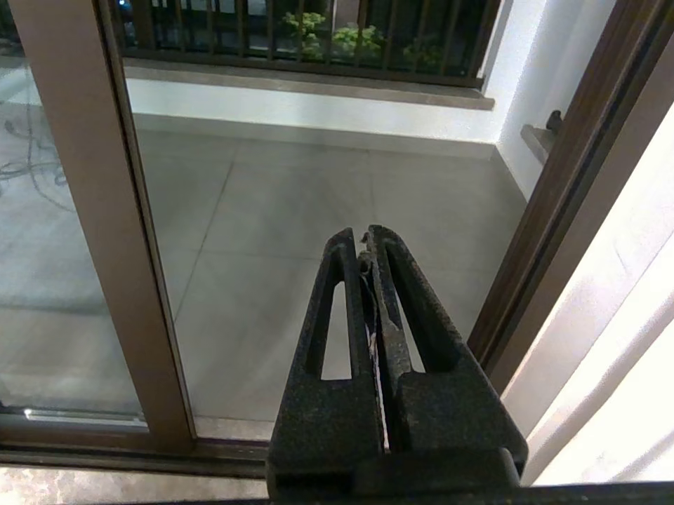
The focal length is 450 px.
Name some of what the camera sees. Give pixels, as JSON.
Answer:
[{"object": "open balcony tiles", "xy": [297, 210]}]

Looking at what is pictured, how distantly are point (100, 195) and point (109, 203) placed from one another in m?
0.016

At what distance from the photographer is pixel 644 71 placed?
1.477 feet

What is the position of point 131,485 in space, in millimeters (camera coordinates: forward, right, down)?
(965, -447, 507)

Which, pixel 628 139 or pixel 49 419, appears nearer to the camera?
pixel 628 139

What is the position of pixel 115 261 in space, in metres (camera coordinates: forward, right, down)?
(0.665, -0.330, 0.014)

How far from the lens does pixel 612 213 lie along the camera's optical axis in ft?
1.739

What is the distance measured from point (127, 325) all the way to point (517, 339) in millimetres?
653

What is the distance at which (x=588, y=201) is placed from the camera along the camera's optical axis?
53.6cm

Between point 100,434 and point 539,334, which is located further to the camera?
point 100,434

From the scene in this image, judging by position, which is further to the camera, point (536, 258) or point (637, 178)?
point (536, 258)

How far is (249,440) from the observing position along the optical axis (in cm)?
98.9

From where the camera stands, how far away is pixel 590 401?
0.635 m

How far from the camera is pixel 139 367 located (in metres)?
0.838

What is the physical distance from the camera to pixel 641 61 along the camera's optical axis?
454 mm

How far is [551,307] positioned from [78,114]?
26.45 inches

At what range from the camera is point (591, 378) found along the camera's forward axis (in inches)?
24.38
